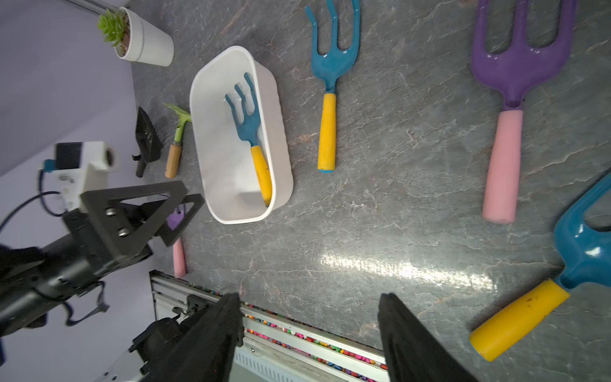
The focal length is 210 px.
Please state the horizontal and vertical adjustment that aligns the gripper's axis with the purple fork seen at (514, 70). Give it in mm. It's 198 millimetres right and 89 millimetres up in the gripper's frame.
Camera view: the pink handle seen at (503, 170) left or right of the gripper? Going by the photo, right.
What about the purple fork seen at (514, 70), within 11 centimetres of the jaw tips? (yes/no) No
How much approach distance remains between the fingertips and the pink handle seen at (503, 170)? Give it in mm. The pink handle seen at (503, 170): 130 millimetres.
